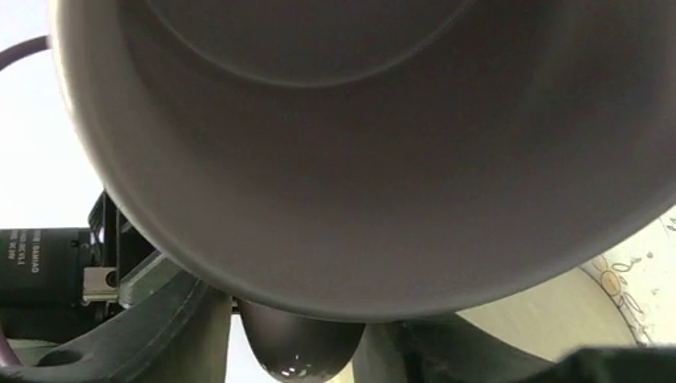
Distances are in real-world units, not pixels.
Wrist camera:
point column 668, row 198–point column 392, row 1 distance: 6 centimetres
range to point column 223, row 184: 10 centimetres
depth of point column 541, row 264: 9 centimetres
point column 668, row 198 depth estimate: 9 centimetres
